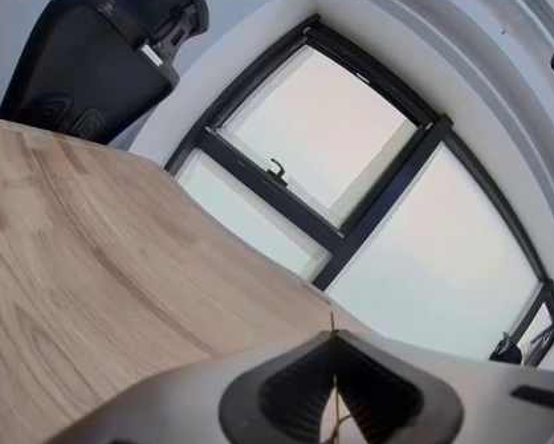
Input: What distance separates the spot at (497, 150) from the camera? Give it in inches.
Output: 22.7
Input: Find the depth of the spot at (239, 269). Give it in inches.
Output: 16.3
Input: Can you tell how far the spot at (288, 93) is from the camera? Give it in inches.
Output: 36.4
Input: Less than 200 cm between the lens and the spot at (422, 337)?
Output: yes
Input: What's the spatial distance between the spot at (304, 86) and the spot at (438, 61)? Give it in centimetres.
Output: 63.3
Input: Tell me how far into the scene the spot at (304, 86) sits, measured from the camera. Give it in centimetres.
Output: 91.1
